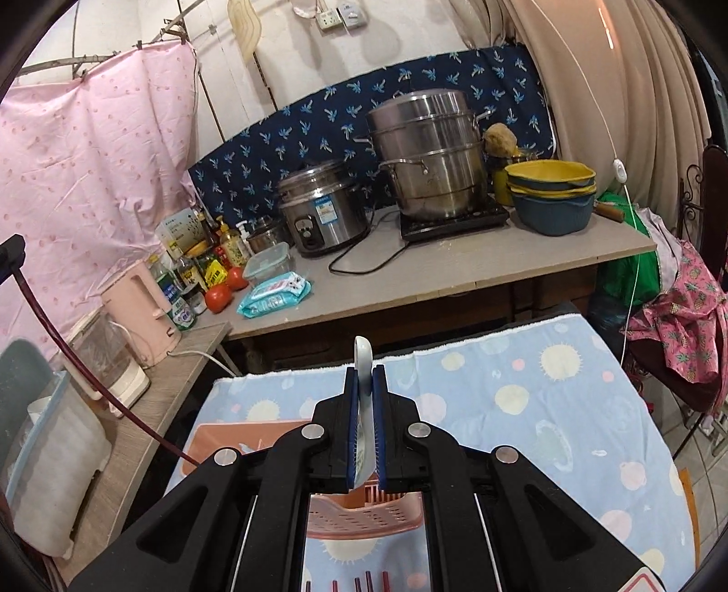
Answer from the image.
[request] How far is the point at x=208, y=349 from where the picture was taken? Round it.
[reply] Looks like 55 cm.
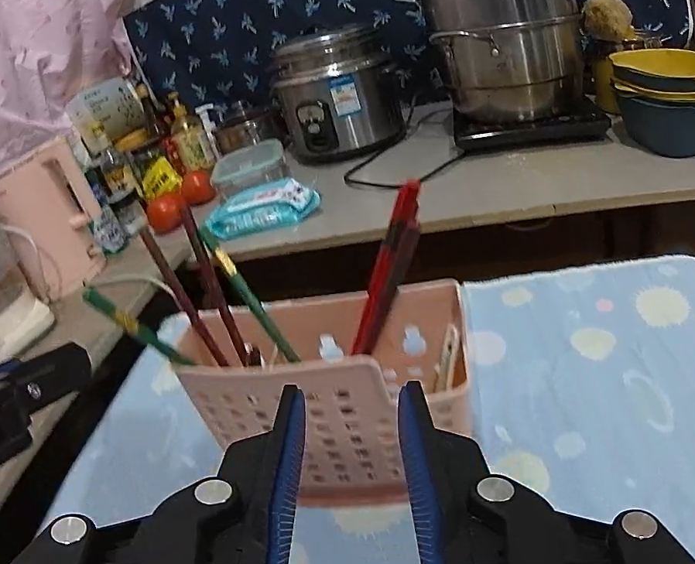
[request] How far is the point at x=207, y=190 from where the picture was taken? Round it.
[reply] Looks like 97 cm.
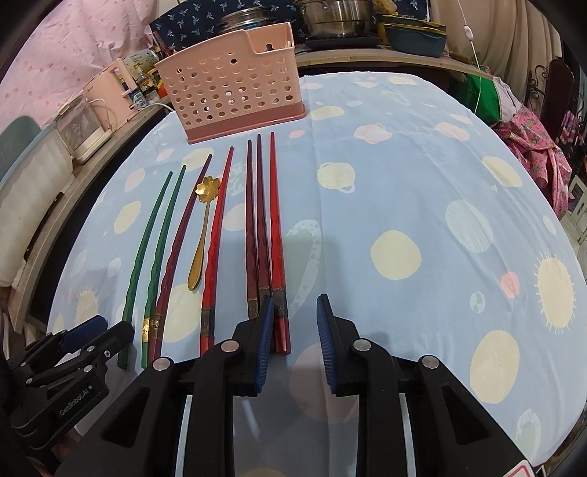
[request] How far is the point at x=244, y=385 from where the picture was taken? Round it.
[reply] Looks like 6 cm.
